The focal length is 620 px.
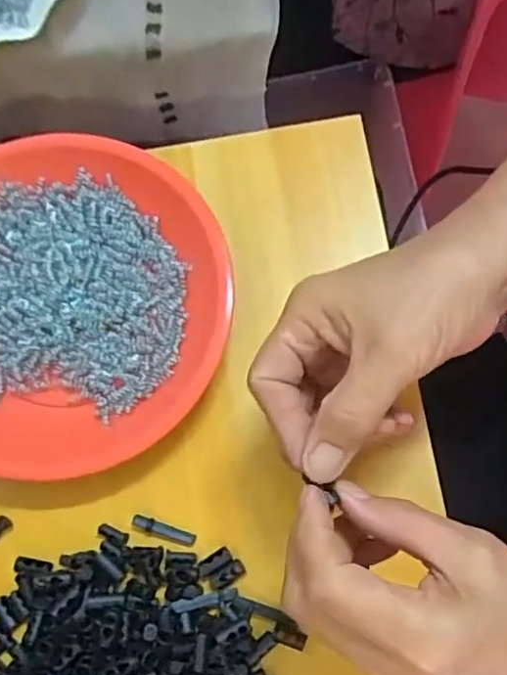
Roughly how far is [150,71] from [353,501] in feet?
1.266

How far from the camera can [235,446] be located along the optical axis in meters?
0.356

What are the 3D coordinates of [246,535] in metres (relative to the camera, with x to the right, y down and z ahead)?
(-0.004, 0.112, 0.336)

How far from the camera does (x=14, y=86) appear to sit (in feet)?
1.700

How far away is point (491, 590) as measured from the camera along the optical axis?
0.218m

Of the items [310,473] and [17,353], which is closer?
[310,473]

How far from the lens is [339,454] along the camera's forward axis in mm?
251

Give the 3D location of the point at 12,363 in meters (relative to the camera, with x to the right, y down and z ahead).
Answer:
(-0.136, 0.018, 0.369)

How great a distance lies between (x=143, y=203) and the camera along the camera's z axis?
0.391m

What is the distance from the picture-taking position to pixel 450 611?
20.8 cm

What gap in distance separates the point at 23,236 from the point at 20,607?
211 millimetres

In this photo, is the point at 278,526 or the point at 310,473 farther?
the point at 278,526

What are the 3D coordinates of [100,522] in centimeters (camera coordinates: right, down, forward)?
(-8.4, 10.3, 33.6)

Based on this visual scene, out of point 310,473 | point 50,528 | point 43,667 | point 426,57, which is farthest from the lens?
point 426,57

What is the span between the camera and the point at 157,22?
1.620 feet

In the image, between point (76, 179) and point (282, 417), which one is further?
point (76, 179)

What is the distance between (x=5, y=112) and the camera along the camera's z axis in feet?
1.783

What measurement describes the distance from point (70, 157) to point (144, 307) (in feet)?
0.323

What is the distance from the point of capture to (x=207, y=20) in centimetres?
49.5

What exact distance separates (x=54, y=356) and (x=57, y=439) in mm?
49

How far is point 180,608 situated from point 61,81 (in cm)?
40.2

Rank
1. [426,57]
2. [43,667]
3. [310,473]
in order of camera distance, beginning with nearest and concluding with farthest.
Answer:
[310,473]
[43,667]
[426,57]

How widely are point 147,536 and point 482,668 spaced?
0.189m
